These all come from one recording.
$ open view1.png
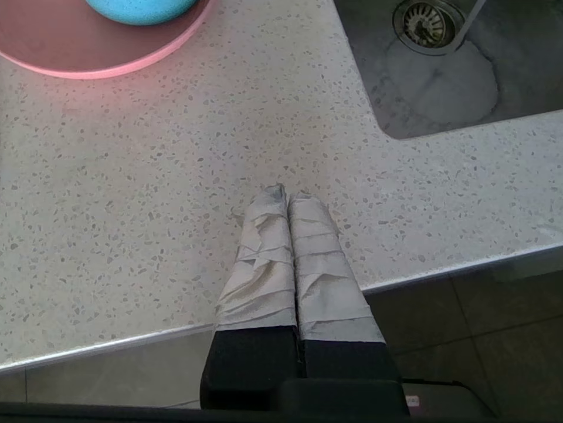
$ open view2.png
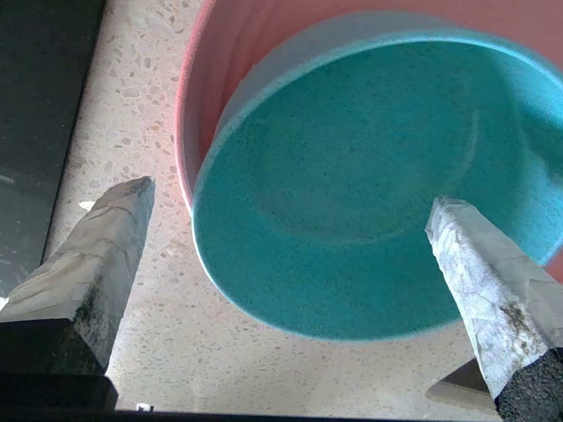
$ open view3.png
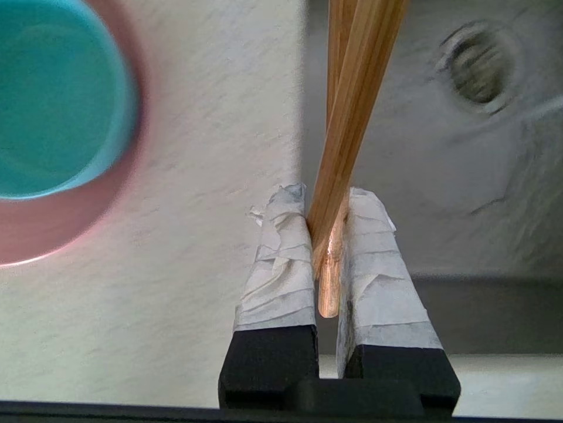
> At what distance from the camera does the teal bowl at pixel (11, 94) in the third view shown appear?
241 mm
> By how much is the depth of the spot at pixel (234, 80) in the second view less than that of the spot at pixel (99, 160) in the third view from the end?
136 mm
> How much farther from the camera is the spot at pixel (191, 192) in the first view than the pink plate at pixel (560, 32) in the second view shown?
125 mm
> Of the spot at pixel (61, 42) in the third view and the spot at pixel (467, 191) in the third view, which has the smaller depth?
The spot at pixel (61, 42) in the third view
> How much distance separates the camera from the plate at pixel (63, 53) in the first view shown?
283 mm
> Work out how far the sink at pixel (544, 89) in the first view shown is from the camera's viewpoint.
329 mm
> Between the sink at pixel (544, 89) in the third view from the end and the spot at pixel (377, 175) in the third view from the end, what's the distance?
164 mm
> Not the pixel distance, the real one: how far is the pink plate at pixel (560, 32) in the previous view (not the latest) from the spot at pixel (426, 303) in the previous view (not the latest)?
114 mm
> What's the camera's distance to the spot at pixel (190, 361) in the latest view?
272 mm
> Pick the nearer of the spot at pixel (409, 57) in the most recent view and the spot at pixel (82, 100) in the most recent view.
The spot at pixel (82, 100) in the most recent view
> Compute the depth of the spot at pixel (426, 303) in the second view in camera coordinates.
175 mm
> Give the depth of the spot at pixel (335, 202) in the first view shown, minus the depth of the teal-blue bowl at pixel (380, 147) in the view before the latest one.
112 mm
